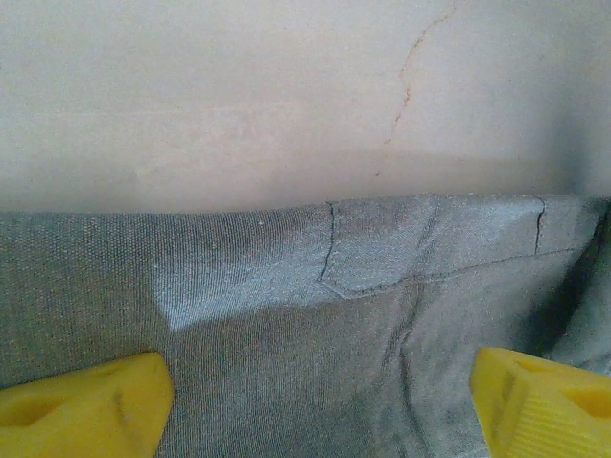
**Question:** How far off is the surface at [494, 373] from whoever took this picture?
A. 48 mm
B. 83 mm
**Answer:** B

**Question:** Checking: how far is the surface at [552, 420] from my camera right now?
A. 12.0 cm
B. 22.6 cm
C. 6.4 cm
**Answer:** C

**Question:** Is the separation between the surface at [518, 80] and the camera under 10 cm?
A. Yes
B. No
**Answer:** B

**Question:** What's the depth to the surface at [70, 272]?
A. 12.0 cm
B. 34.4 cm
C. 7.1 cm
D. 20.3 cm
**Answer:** C

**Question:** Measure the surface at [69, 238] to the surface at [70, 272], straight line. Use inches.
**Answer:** 0.3 in

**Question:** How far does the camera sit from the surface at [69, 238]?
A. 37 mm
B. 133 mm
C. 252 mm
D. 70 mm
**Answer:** D

